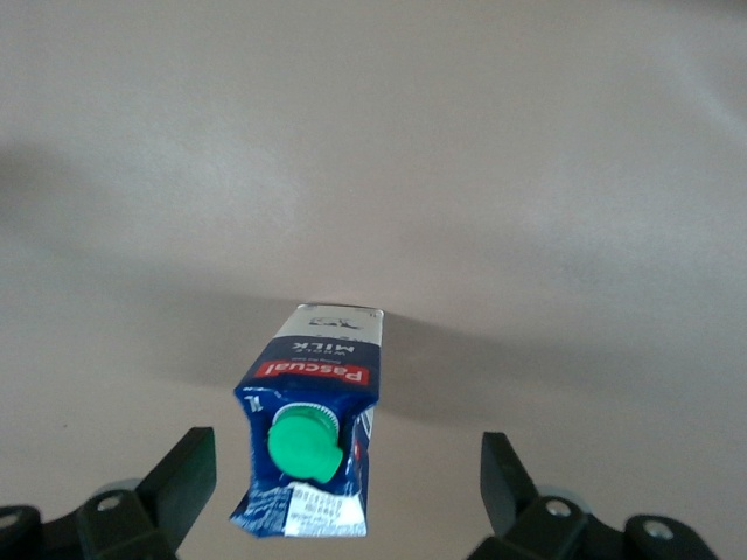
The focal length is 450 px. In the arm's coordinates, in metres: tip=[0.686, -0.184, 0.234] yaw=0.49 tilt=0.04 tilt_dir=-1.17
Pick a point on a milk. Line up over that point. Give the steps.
Milk: at (309, 420)
Where the gripper would land: (355, 402)
Error right in the picture ≈ -0.021 m
Error up in the picture ≈ -0.005 m
Picture right, in the arm's axes = (cos(yaw), sin(yaw)) = (cos(0.49), sin(0.49)) = (0.882, 0.471)
Picture up, in the arm's axes = (-sin(yaw), cos(yaw)) = (-0.471, 0.882)
Move = error right × picture right + error up × picture up = -0.021 × (0.882, 0.471) + (-0.005) × (-0.471, 0.882) = (-0.016, -0.014) m
Goal = tip + move = (0.686, -0.184) + (-0.016, -0.014) = (0.670, -0.198) m
Length of the move = √((-0.016)² + (-0.014)²) = 0.021 m
Lined up to begin with (within 0.02 m)? 0.021 ≥ 0.02, so no
